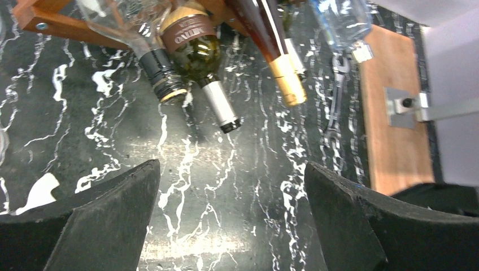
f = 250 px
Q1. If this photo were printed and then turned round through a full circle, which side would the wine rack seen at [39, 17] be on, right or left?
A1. left

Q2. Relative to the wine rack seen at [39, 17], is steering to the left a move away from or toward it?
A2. toward

